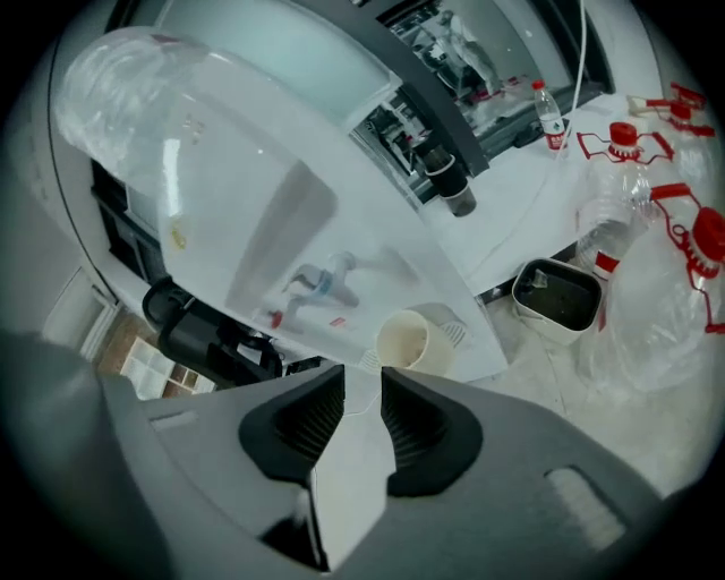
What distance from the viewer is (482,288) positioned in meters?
0.53

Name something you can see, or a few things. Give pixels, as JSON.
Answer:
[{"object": "white tub", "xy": [554, 298]}, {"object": "cup", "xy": [409, 340]}, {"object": "white dispenser", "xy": [283, 216]}]

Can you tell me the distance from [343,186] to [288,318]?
18.6 centimetres

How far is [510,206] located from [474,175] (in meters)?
0.19

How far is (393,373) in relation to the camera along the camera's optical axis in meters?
0.10

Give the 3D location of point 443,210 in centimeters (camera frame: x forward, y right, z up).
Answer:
(51.7, 27.1, 25.7)

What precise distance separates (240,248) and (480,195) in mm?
625

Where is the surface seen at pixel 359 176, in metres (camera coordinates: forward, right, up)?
(0.095, -0.002, 0.068)

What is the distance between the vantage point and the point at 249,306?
0.21 meters

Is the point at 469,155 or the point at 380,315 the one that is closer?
the point at 380,315

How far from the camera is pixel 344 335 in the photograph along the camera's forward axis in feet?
1.04

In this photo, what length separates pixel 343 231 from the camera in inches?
5.97

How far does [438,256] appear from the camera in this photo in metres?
0.14

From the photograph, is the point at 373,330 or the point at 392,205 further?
the point at 373,330

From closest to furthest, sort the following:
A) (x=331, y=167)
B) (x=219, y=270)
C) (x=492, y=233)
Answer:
(x=331, y=167)
(x=219, y=270)
(x=492, y=233)

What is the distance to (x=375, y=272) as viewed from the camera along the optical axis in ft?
0.62

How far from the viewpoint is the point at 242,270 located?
0.17m

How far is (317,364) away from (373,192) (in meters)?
1.39
